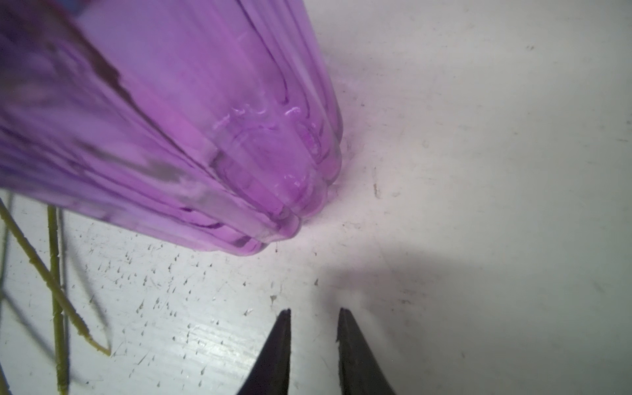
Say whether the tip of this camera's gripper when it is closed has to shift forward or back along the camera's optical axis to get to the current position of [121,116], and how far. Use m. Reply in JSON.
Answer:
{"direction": "back", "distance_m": 0.048}

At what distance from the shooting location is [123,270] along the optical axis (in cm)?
14.3

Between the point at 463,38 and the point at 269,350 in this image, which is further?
the point at 463,38

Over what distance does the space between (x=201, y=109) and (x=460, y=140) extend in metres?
0.133

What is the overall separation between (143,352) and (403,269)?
6.06 inches

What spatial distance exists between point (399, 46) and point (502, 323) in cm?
15.8

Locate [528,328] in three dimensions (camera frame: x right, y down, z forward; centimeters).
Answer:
(9.8, 5.7, 10.1)

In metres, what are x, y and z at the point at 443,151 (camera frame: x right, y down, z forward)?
(0.073, -0.023, 0.127)

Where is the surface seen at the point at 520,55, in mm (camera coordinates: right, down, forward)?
(123, -78, 133)

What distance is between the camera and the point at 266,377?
61mm

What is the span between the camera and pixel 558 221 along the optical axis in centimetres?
10.9

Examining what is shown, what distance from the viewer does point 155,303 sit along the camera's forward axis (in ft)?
0.439

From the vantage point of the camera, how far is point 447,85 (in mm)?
136

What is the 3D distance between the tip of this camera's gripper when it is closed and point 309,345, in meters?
0.030

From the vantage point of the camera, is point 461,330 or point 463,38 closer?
point 461,330

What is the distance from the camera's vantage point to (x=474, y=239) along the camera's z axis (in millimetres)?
113

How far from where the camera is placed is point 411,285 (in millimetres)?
113

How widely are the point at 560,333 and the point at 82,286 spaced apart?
26.6 centimetres

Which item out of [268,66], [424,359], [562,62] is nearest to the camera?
[268,66]

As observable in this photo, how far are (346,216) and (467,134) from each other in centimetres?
8.2

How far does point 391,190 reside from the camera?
12.6cm

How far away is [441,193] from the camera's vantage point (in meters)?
0.121

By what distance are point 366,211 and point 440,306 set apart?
2.21 inches

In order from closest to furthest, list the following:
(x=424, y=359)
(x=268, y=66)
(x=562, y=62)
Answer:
(x=268, y=66), (x=424, y=359), (x=562, y=62)

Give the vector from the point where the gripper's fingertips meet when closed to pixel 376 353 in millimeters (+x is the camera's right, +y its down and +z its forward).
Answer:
(31, 22, 14)

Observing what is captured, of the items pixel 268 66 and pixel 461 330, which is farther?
pixel 461 330

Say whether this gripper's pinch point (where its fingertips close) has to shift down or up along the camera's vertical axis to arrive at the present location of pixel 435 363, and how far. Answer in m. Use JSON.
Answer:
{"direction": "down", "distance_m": 0.024}
